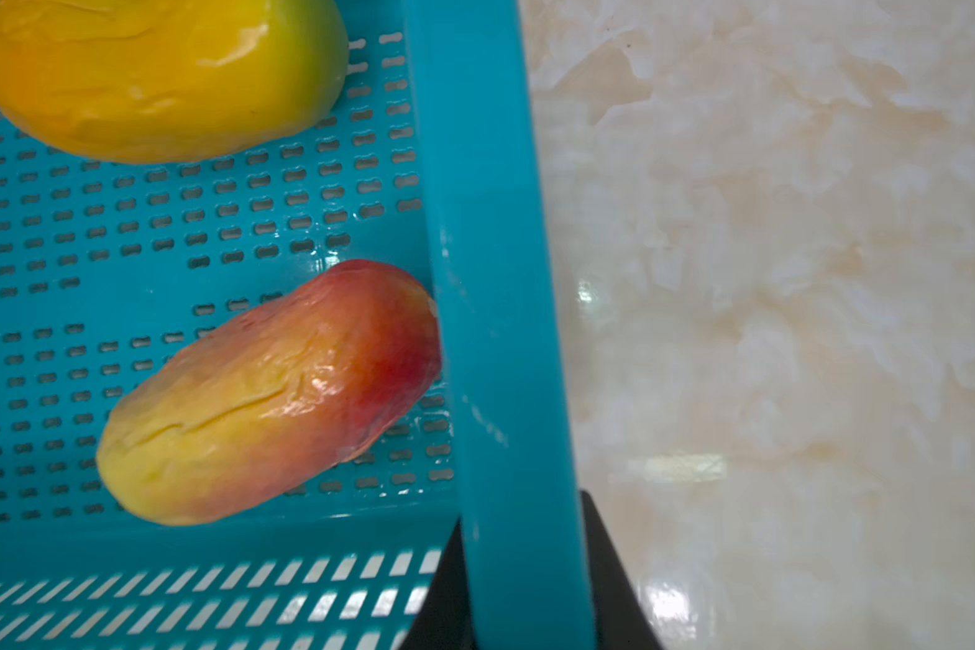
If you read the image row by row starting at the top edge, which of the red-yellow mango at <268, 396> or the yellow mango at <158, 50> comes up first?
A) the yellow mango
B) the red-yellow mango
A
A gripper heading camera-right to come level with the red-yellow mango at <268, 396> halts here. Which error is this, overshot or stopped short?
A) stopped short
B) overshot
B
